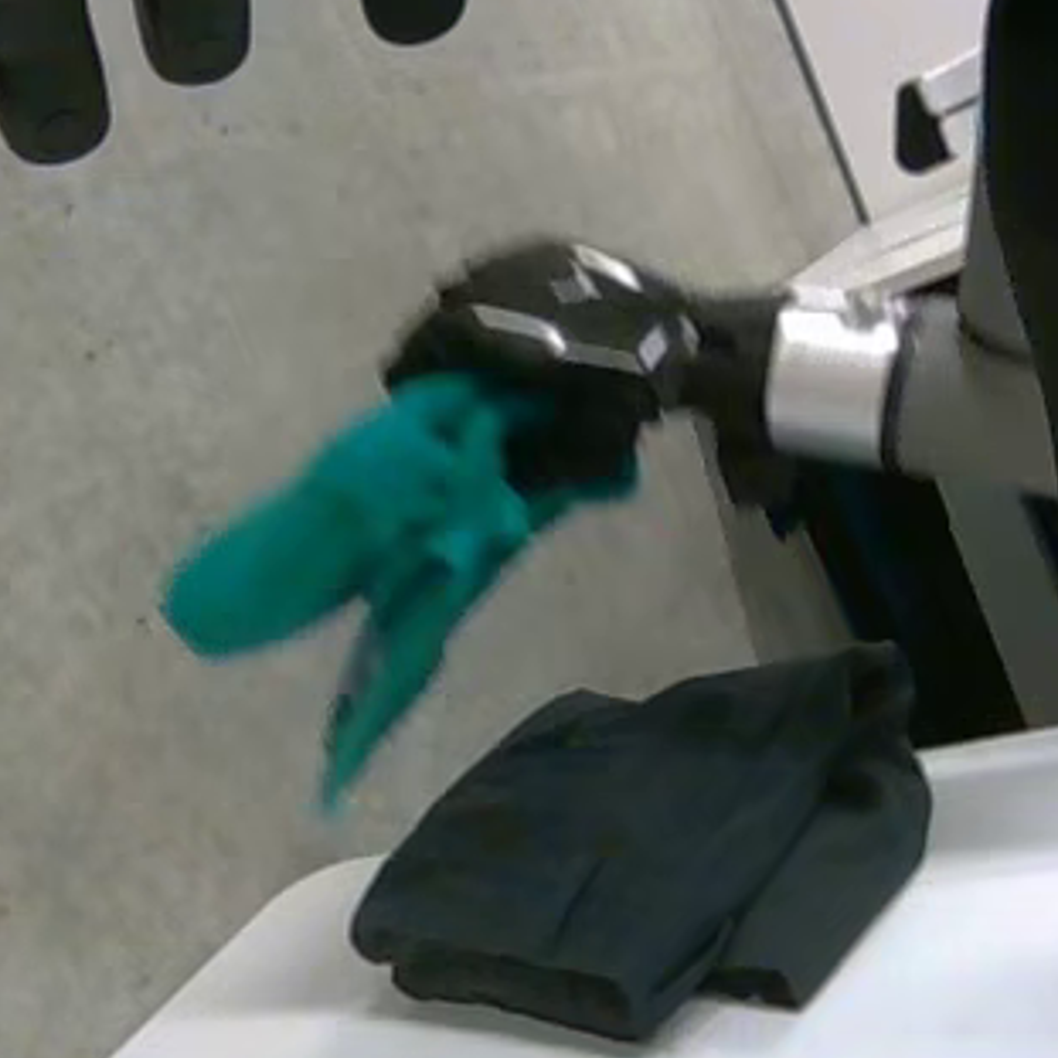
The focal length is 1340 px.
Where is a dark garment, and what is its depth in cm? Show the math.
Pixel: (705, 835)
Edge pixels: (362, 906), (926, 814)
Size in pixels = sqrt((926 - 362)**2 + (906 - 814)**2) = 571 px
True size ~ 26.5 cm
Distance = focal length * true size / size in pixels = 1340 * 26.5 / 571 = 62.2 cm
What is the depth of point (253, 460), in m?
1.021
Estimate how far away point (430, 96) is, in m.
1.388
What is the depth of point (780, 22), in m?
2.513
